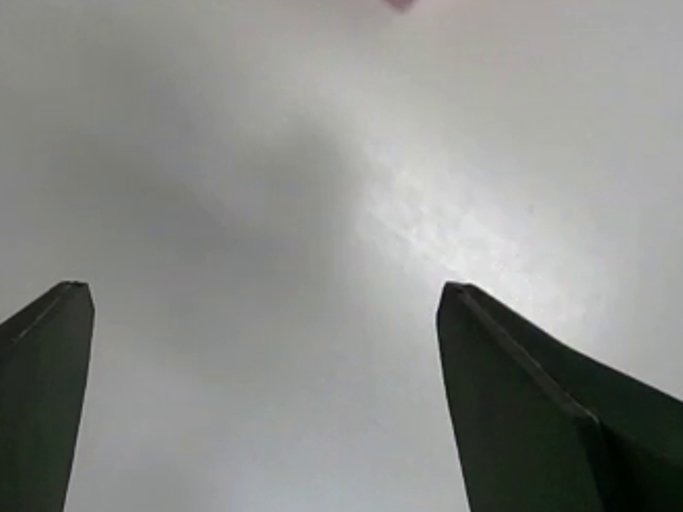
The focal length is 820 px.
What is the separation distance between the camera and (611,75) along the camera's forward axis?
0.385 meters

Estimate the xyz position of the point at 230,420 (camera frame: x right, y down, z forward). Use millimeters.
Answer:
(-54, 78, 397)

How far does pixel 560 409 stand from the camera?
9.1 cm

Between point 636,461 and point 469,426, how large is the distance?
2.23 inches

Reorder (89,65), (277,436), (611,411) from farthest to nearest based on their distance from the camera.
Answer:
(277,436) → (89,65) → (611,411)

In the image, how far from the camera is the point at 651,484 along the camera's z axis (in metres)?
0.071

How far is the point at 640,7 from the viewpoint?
1.252 feet

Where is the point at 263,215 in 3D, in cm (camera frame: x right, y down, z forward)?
(-3.8, -1.9, 38.4)

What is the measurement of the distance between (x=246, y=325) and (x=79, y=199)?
0.328 ft

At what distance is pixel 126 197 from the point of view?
380 mm

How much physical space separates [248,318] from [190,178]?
7.2 cm

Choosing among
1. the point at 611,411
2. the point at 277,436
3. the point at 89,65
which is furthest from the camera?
the point at 277,436

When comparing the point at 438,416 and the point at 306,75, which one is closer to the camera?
the point at 306,75

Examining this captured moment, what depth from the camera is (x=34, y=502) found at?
4.35 inches

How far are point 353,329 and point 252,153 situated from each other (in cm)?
9.6

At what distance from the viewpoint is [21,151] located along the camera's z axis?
374mm

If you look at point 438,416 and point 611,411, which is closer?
point 611,411

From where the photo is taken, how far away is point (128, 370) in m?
0.391

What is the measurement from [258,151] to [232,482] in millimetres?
160

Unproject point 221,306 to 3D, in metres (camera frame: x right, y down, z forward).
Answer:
(-0.058, 0.024, 0.389)

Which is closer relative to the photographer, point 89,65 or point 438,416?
point 89,65

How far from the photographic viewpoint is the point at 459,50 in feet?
1.245

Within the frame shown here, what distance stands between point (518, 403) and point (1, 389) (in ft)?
0.208
